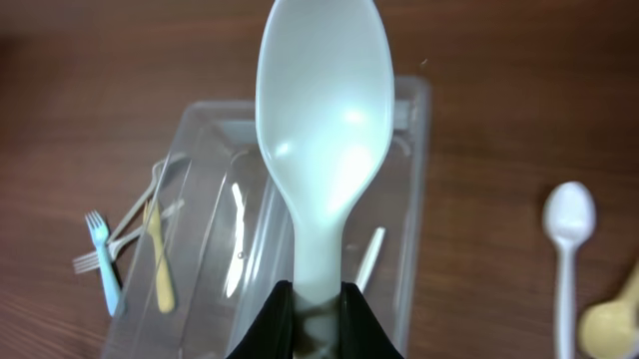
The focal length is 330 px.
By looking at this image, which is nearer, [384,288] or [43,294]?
[384,288]

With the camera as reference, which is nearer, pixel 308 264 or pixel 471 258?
pixel 308 264

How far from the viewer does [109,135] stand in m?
0.532

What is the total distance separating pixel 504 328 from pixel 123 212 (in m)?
0.499

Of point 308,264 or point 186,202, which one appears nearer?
point 308,264

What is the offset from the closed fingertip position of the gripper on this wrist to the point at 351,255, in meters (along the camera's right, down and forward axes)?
(0.040, 0.052, 0.269)

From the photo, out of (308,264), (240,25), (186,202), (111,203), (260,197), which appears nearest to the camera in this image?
(308,264)

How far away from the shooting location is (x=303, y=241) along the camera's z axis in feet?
0.305

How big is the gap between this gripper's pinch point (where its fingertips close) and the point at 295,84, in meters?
0.069

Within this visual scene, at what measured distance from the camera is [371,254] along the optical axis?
35.2 cm

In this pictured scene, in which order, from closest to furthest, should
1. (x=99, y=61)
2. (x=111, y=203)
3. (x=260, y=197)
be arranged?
(x=260, y=197), (x=111, y=203), (x=99, y=61)

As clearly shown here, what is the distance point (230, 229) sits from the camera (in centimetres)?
41.6

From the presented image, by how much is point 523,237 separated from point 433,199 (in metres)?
0.095

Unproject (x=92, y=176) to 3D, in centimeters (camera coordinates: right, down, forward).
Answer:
(-35.7, -0.4, 51.1)

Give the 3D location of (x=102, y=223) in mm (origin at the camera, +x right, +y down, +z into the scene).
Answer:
(-313, 67, 469)

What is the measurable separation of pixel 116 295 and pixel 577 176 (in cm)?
56.4

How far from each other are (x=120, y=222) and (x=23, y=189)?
0.744 ft

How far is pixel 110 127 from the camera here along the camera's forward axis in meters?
0.538

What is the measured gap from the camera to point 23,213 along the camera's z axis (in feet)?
1.709

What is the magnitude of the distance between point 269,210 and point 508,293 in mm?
276

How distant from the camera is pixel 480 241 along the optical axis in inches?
13.31

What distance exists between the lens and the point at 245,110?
1.179 ft

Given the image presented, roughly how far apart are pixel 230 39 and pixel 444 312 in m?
0.502

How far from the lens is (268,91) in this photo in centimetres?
11.1

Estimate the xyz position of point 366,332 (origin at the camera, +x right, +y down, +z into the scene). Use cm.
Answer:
(1.0, 3.1, 6.4)

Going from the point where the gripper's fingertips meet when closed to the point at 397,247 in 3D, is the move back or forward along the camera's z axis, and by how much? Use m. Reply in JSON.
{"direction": "forward", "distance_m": 0.262}

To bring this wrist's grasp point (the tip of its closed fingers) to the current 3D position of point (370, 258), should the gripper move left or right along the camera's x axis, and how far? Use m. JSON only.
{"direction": "right", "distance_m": 0.059}
